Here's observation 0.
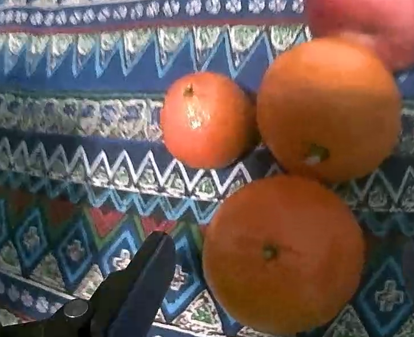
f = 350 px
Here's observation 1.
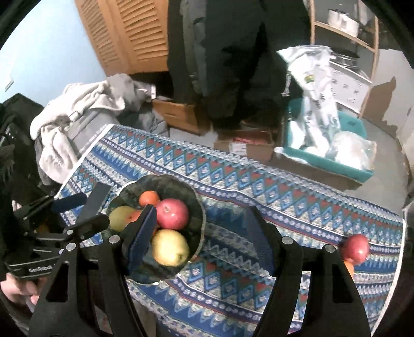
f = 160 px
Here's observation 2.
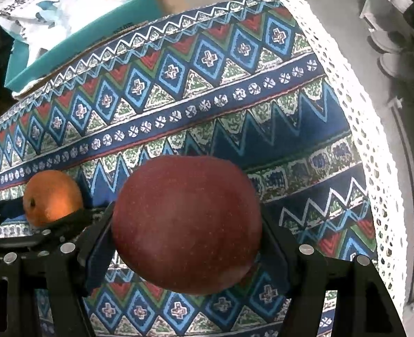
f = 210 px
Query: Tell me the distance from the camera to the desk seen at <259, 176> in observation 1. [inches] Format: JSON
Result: {"estimate_in": 12.9}
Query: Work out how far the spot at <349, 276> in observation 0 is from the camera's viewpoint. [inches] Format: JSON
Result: {"estimate_in": 4.7}
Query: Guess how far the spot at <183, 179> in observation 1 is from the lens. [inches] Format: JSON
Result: {"estimate_in": 15.2}
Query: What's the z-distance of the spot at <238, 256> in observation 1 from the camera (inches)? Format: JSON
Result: {"estimate_in": 10.0}
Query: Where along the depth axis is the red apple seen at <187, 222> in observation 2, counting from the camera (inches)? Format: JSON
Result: {"estimate_in": 3.2}
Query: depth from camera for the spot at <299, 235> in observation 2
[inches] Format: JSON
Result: {"estimate_in": 5.5}
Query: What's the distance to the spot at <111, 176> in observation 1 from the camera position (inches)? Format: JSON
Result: {"estimate_in": 17.3}
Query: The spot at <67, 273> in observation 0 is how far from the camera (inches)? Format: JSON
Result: {"estimate_in": 8.1}
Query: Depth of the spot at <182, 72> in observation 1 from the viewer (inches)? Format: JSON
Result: {"estimate_in": 20.7}
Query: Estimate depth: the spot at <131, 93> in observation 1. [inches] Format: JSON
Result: {"estimate_in": 28.0}
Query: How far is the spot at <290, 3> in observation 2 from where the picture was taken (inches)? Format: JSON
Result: {"estimate_in": 6.3}
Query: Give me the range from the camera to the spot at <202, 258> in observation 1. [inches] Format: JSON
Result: {"estimate_in": 9.9}
